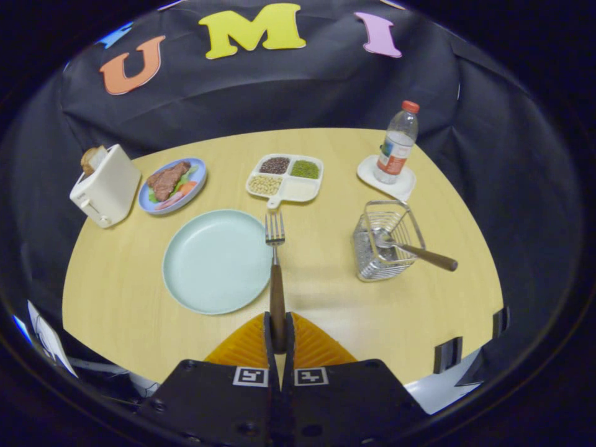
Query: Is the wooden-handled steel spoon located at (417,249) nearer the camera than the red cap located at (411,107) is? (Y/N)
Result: Y
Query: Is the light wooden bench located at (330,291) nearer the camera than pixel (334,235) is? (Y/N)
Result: Y
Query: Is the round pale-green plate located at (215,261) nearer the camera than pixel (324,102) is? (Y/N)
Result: Y
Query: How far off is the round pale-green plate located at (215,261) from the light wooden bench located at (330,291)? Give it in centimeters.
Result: Around 20.2 centimeters.
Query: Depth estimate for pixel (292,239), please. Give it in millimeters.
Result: Close to 355 millimeters.
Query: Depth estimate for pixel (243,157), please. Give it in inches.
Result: 20.6 inches, roughly.
